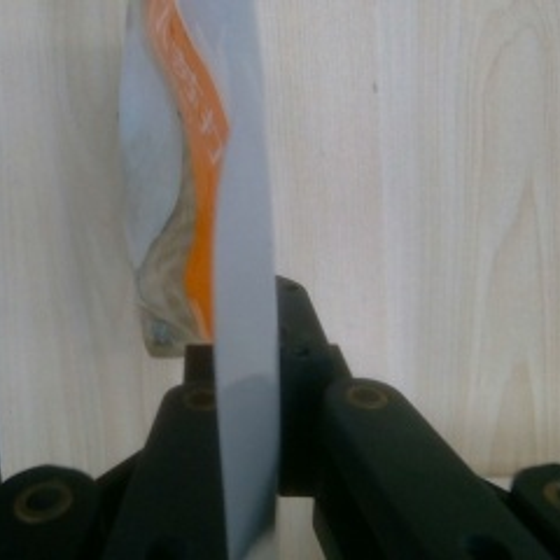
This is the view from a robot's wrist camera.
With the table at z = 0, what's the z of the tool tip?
The tool tip's height over the table is 5.1 inches.
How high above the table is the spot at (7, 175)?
The spot at (7, 175) is 0.0 inches above the table.
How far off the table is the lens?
The lens's height over the table is 9.4 inches.
